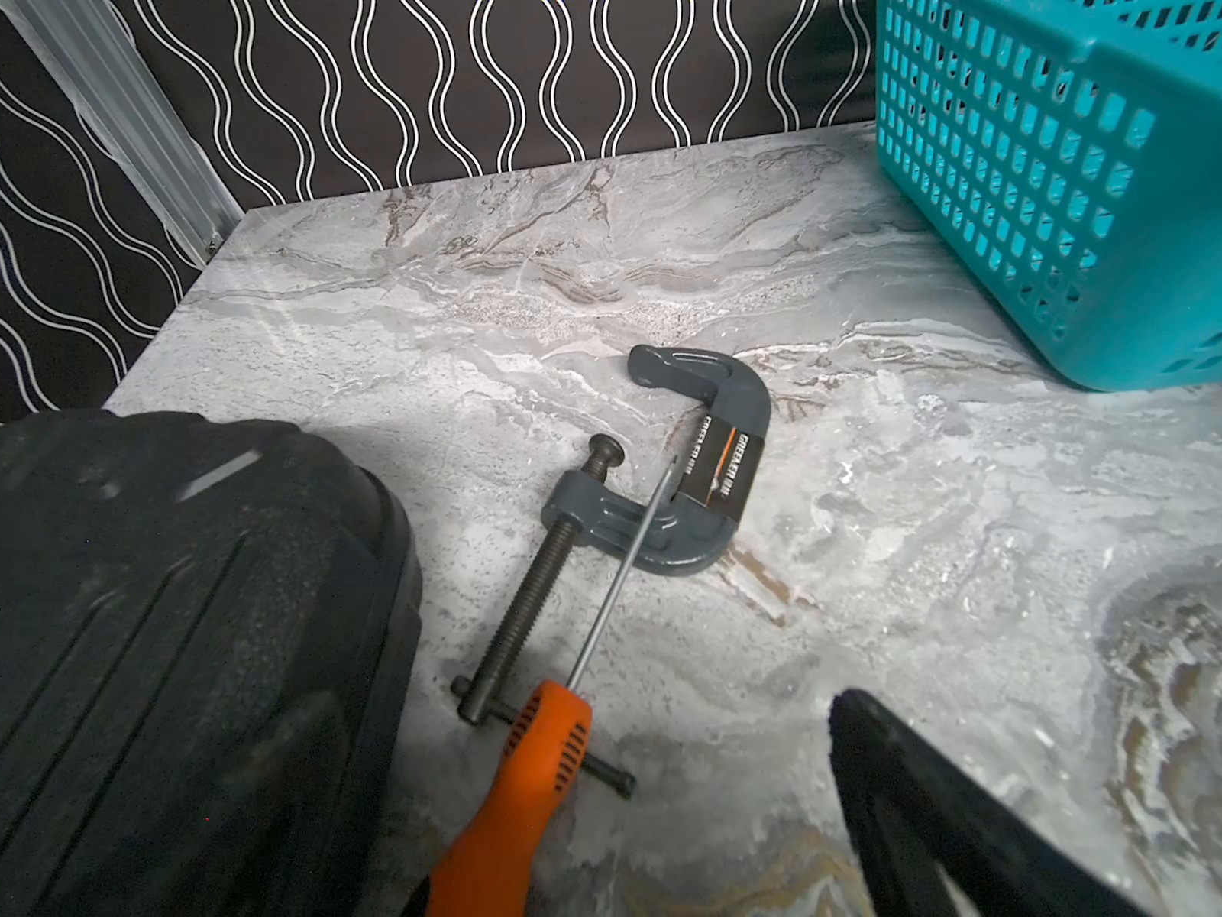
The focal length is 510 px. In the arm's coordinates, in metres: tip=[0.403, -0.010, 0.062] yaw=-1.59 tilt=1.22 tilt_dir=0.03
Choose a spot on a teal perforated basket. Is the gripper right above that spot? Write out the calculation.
Teal perforated basket: at (1107, 144)
Where the gripper would land: (614, 785)
Offset right in the picture ≈ 0.153 m
Offset up in the picture ≈ 0.128 m
Picture right, in the arm's axes = (cos(yaw), sin(yaw)) = (cos(-1.59), sin(-1.59)) = (-0.019, -1.000)
Picture up, in the arm's axes = (-sin(yaw), cos(yaw)) = (1.000, -0.019)
Move = offset right × picture right + offset up × picture up = 0.153 × (-0.019, -1.000) + 0.128 × (1.000, -0.019) = (0.125, -0.155) m
New position = tip + move = (0.403, -0.010) + (0.125, -0.155) = (0.528, -0.165) m
Length of the move = √(0.125² + (-0.155)²) = 0.199 m
Lined up (within 0.02 m)? 0.199 ≥ 0.02, so no
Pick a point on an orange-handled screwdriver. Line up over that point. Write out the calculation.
Orange-handled screwdriver: at (480, 876)
Where the gripper would land: (614, 785)
Offset right in the picture ≈ -0.027 m
Offset up in the picture ≈ -0.019 m
Picture right, in the arm's axes = (cos(yaw), sin(yaw)) = (cos(-1.59), sin(-1.59)) = (-0.019, -1.000)
Picture up, in the arm's axes = (-sin(yaw), cos(yaw)) = (1.000, -0.019)
Move = offset right × picture right + offset up × picture up = -0.027 × (-0.019, -1.000) + (-0.019) × (1.000, -0.019) = (-0.018, 0.027) m
New position = tip + move = (0.403, -0.010) + (-0.018, 0.027) = (0.385, 0.017) m
Length of the move = √((-0.018)² + 0.027²) = 0.032 m
Lined up before the move (within 0.02 m)? 0.032 ≥ 0.02, so no
